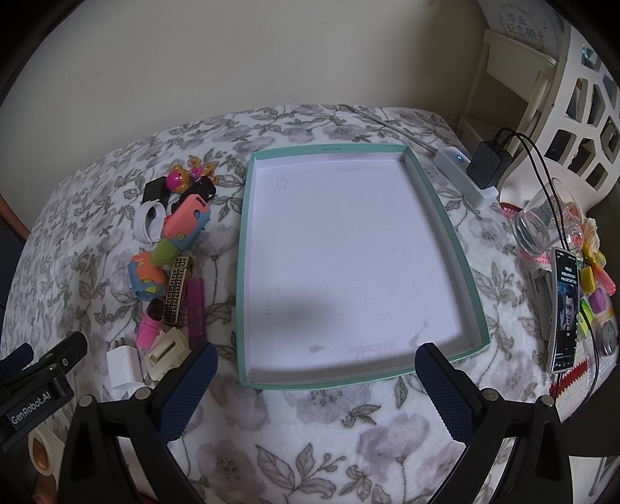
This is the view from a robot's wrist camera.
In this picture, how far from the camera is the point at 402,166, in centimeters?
Maybe 32.3 centimeters.
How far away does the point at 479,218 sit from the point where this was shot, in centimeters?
Estimated at 28.1 centimeters.
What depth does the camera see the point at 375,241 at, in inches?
It's about 10.3 inches away.
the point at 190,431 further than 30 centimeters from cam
no
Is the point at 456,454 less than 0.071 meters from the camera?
no
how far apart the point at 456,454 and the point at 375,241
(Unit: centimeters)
Approximately 25.4 centimeters.
